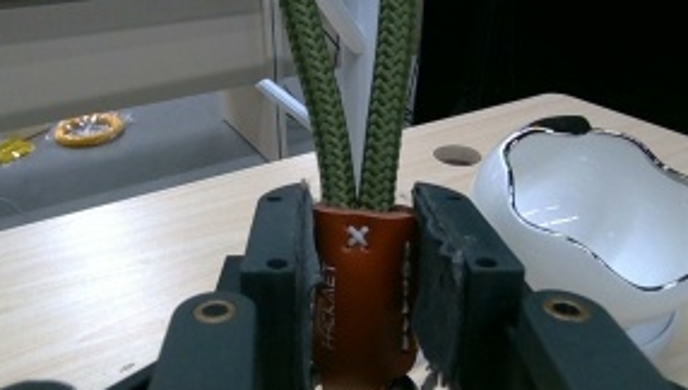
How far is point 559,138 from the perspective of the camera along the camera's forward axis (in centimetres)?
32.7

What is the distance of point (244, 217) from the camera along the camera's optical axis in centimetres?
45.4

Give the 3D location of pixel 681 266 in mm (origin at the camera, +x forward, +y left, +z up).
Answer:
(309, -195, -41)

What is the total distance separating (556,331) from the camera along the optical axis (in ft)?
0.222

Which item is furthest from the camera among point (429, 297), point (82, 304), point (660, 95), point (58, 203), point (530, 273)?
point (58, 203)

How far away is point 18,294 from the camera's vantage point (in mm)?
360

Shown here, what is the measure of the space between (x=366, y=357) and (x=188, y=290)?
29.6 centimetres

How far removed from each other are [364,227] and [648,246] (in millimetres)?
316

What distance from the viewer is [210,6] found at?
156.3 cm

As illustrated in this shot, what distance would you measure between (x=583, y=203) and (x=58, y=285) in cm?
37.7

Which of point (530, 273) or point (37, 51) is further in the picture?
point (37, 51)

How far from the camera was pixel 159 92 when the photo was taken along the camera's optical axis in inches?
63.76

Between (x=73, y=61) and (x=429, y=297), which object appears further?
(x=73, y=61)

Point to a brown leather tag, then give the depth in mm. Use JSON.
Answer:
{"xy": [362, 292], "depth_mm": 95}

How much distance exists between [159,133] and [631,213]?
2.147 m

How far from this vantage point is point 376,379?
9.8 cm

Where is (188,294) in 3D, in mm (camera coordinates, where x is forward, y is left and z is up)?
(364, 110, -70)

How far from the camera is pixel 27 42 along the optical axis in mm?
1355
